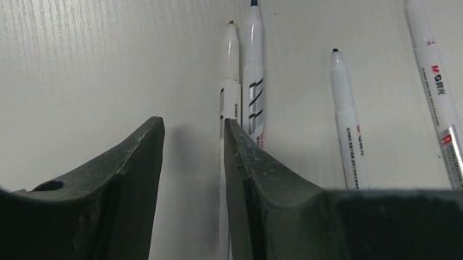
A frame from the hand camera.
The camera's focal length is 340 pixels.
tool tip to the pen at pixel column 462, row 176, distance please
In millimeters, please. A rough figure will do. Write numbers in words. One hundred thirty-four millimetres.
